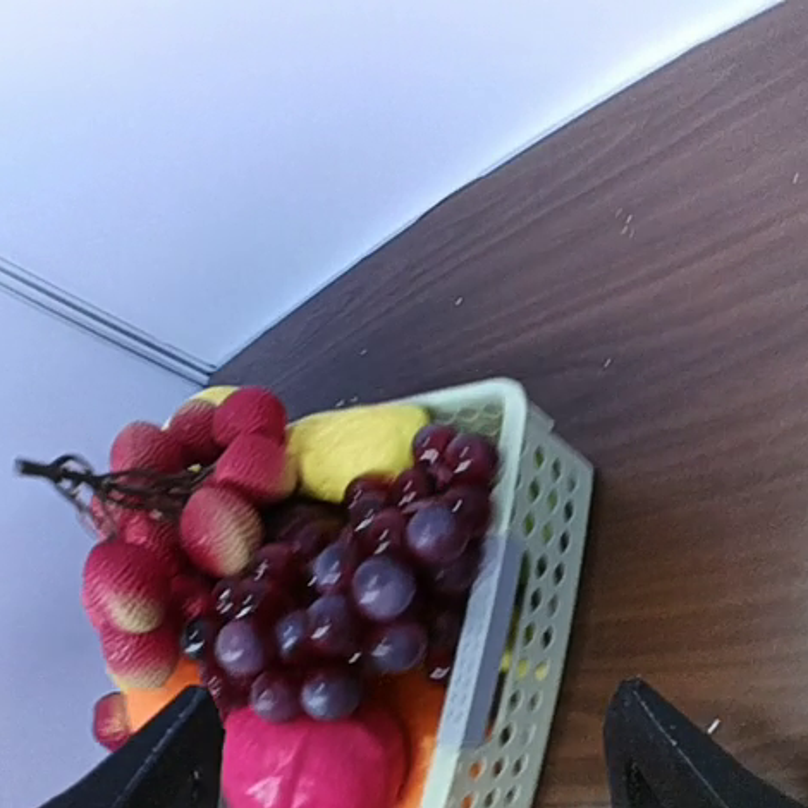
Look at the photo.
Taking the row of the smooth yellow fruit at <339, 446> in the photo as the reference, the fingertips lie below it.
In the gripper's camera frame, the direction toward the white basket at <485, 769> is down.
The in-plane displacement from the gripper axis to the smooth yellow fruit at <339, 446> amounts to 3.1 centimetres left and 3.3 centimetres down.
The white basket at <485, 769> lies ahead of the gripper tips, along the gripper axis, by 6.0 centimetres.
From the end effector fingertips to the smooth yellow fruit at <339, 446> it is 17.6 centimetres.
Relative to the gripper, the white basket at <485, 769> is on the right.
